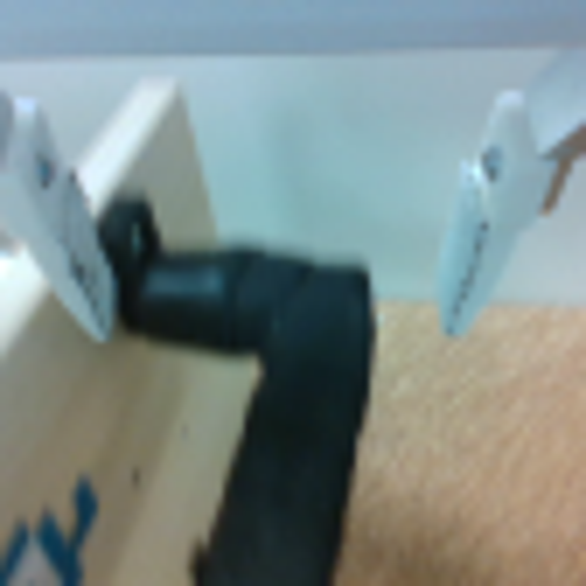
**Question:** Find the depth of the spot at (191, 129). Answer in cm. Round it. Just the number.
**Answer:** 27

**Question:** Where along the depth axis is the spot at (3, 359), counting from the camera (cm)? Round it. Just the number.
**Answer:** 17

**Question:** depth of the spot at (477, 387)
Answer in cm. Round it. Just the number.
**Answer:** 36

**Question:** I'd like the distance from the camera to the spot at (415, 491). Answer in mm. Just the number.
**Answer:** 324

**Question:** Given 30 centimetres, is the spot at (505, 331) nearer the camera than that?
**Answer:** no

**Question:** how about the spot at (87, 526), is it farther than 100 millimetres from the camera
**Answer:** yes

